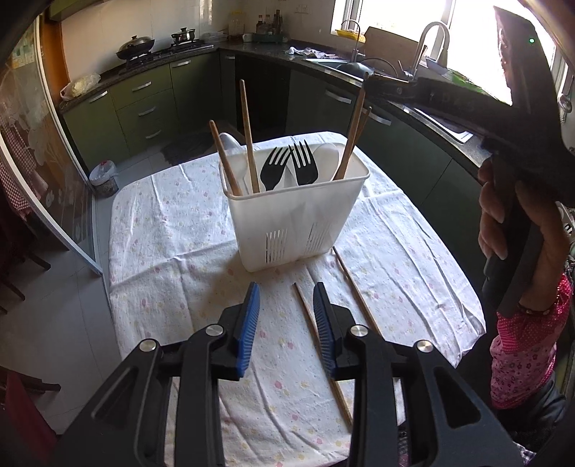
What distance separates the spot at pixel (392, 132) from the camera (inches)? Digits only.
24.7
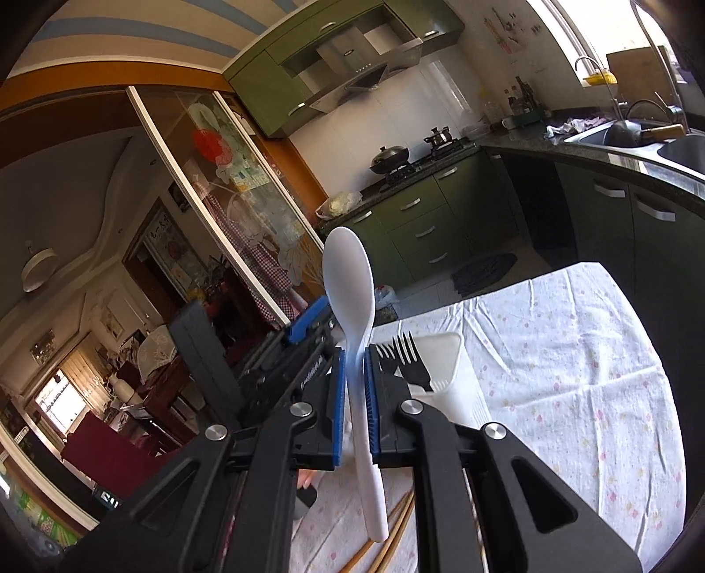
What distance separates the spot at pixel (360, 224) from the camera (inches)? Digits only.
72.0
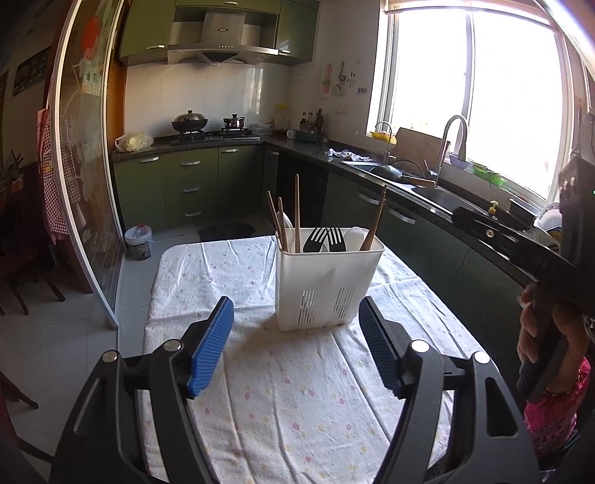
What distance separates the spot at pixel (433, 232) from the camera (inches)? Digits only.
27.7
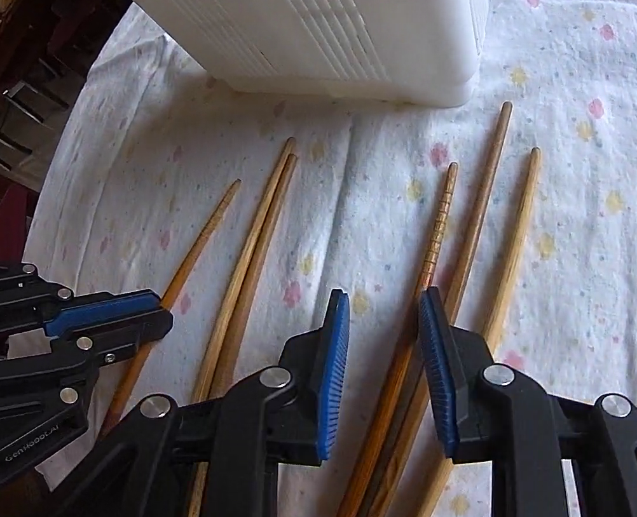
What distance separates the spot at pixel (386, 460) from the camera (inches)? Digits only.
4.9
